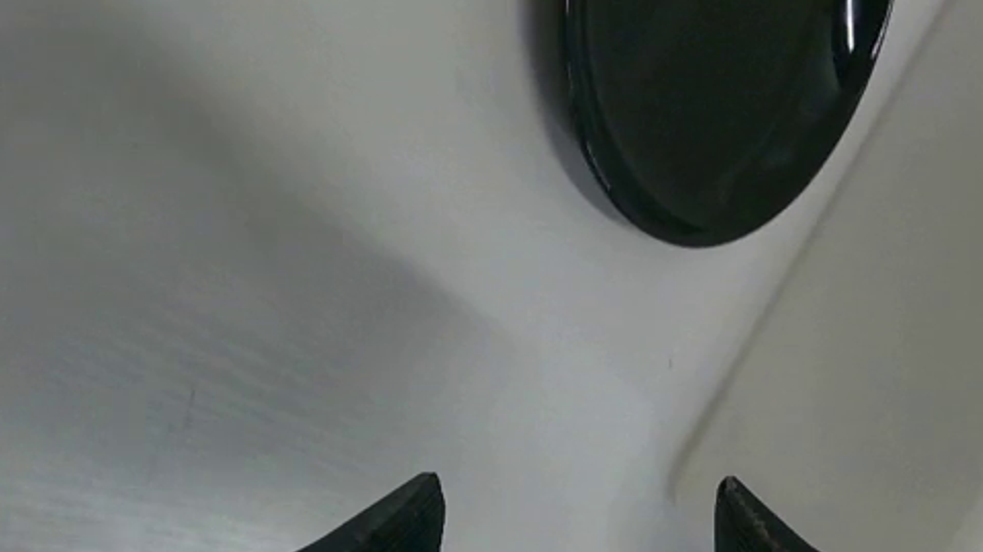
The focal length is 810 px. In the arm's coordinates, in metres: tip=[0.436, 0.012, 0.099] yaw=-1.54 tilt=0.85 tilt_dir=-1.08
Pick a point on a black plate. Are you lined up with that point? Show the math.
Black plate: pixel (725, 19)
Going straight down, the gripper lands at: (342, 339)
Offset right in the image ≈ 0.128 m
Offset up in the image ≈ 0.064 m
Image right, in the arm's axes = (cos(yaw), sin(yaw)) = (cos(-1.54), sin(-1.54)) = (0.031, -1.000)
Image up, in the arm's axes = (-sin(yaw), cos(yaw)) = (1.000, 0.031)
Move = offset right × image right + offset up × image up = 0.128 × (0.031, -1.000) + 0.064 × (1.000, 0.031) = (0.068, -0.126) m
Target = tip + move = (0.436, 0.012) + (0.068, -0.126) = (0.504, -0.114) m
Length of the move = √(0.068² + (-0.126)²) = 0.143 m
Lined up (within 0.02 m)? 0.143 ≥ 0.02, so no
